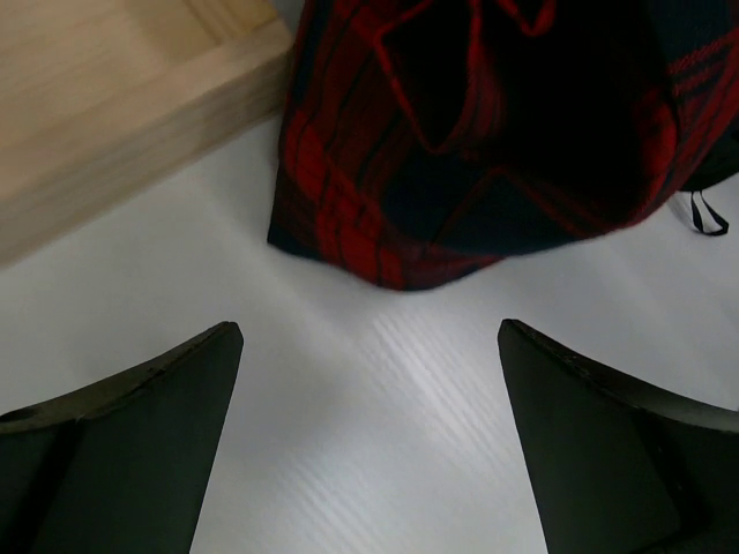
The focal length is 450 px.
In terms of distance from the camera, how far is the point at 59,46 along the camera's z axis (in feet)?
0.73

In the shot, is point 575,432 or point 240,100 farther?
point 240,100

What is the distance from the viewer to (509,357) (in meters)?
0.14

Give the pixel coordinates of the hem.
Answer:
[409,277]

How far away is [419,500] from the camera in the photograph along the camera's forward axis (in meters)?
0.23

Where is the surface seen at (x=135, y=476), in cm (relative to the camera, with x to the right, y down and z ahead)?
(-4.5, 3.8, 8.6)

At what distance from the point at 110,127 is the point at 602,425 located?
0.20 m

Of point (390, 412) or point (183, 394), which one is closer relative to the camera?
point (183, 394)

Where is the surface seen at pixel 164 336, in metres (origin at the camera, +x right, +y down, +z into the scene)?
(-0.097, 0.028, 0.214)

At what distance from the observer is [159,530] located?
9.6cm

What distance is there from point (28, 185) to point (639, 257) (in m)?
0.34

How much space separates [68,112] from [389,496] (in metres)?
0.25

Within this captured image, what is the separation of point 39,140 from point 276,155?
0.11m

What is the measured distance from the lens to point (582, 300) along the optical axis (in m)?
0.28

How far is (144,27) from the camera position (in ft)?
0.78

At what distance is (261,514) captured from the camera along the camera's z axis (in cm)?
21.0

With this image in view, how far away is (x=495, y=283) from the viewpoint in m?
0.27
